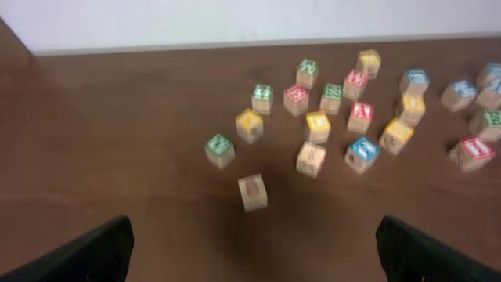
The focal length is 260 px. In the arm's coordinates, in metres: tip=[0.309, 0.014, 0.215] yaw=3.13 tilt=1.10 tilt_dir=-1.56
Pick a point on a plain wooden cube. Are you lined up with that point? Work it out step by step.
Plain wooden cube: pixel (252, 192)
Going straight down, the gripper lands: below the image
Gap right in the image: about -0.006 m
Gap up in the image: about 0.109 m
Image right, in the arm's axes = (cos(yaw), sin(yaw)) = (cos(3.13), sin(3.13)) = (-1.000, 0.012)
Image up, in the arm's axes = (-sin(yaw), cos(yaw)) = (-0.012, -1.000)
Move = gap right * image right + gap up * image up = -0.006 * (-1.000, 0.012) + 0.109 * (-0.012, -1.000) = (0.005, -0.109) m
Goal = tip + move = (0.309, 0.014) + (0.005, -0.109) = (0.314, -0.095) m
Length of the move = sqrt(0.005^2 + (-0.109)^2) = 0.109 m
Lined up (within 0.02 m)? 0.109 >= 0.02, so no
